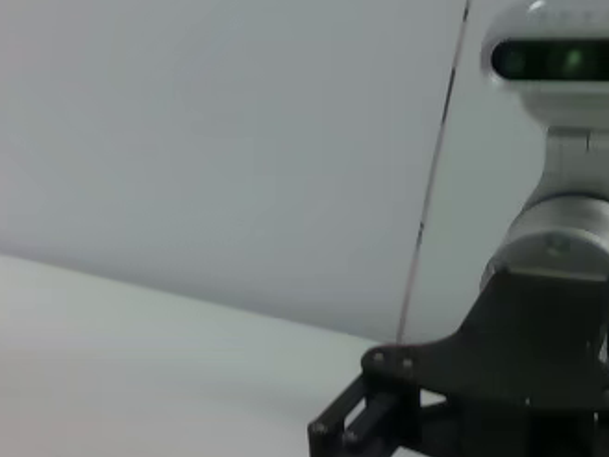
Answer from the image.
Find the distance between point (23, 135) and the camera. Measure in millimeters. 917 millimeters
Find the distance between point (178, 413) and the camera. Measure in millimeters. 654 millimeters
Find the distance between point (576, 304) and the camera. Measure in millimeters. 427 millimeters
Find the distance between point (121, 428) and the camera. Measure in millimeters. 617 millimeters
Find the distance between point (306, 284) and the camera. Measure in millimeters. 912 millimeters
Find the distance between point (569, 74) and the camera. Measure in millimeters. 459 millimeters
